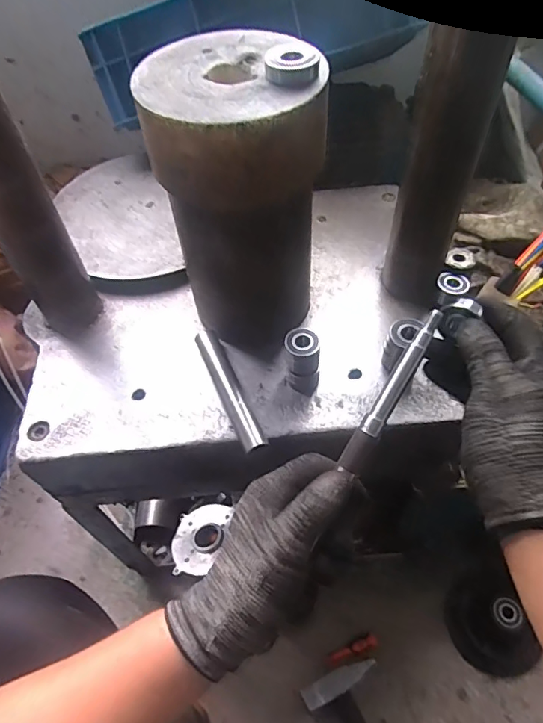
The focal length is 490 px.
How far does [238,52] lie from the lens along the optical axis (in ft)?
1.275

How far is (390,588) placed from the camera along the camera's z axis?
78.2 cm

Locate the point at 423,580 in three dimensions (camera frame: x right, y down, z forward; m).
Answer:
(0.241, 0.347, 0.769)

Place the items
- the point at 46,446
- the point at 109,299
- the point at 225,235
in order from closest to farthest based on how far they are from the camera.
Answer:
the point at 225,235 < the point at 46,446 < the point at 109,299

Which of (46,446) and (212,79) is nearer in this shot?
(212,79)

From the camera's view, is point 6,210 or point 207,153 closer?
point 207,153

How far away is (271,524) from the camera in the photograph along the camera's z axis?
0.308m

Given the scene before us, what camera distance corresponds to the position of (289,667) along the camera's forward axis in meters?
0.737

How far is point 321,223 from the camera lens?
0.657 metres

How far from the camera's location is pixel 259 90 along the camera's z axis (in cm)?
35.0

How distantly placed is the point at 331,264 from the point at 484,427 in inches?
13.37

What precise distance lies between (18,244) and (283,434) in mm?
313

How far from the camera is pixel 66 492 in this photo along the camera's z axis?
1.710 feet

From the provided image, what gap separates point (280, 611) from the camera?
0.991 feet

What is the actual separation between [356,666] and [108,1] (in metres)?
1.177

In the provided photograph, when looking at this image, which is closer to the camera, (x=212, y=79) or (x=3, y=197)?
(x=212, y=79)

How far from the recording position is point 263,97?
1.129ft

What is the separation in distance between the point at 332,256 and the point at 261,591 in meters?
0.428

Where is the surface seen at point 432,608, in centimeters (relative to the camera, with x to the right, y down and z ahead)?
(25.1, 38.5, 75.8)

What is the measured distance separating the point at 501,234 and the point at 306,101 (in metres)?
0.464

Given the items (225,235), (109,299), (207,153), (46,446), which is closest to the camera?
(207,153)

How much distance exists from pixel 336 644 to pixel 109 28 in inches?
37.32

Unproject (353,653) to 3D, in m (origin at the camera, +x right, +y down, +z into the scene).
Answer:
(0.123, 0.439, 0.729)
